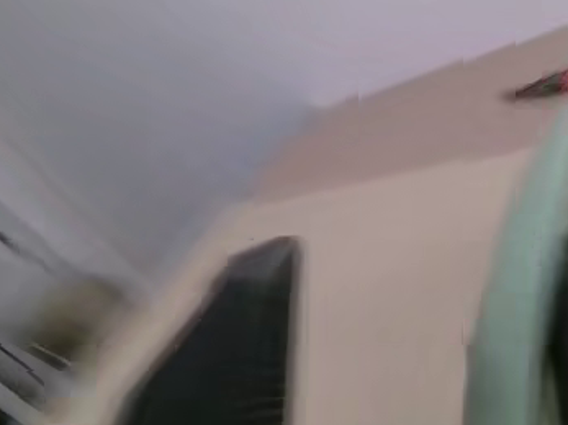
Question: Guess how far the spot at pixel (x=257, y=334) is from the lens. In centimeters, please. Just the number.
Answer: 7.3

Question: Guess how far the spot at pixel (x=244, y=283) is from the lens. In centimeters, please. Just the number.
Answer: 7.8

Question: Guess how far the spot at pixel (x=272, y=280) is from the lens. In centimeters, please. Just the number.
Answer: 7.8

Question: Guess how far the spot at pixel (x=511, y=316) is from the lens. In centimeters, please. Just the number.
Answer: 7.8

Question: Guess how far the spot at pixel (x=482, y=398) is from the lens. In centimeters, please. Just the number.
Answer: 7.7

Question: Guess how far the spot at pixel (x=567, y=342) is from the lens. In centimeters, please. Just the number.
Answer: 6.9

